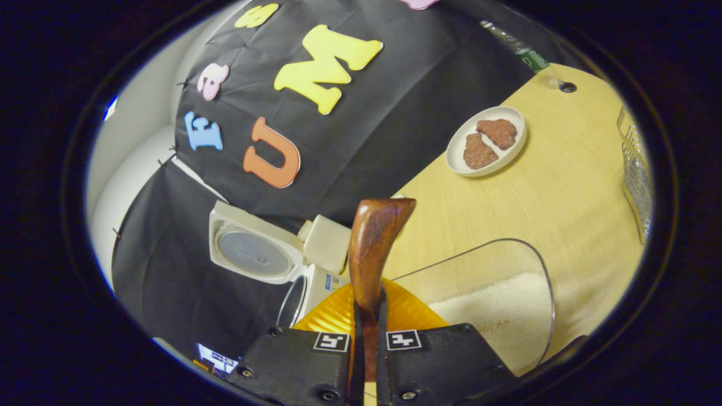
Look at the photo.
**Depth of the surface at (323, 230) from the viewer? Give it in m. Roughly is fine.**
0.66 metres

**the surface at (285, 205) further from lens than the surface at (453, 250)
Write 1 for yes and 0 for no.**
1

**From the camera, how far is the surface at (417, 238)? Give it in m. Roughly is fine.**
0.37 metres

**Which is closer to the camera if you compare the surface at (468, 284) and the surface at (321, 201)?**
the surface at (468, 284)

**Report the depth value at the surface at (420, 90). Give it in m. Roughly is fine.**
0.45 metres

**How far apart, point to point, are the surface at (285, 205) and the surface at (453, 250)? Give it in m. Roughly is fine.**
0.68 metres

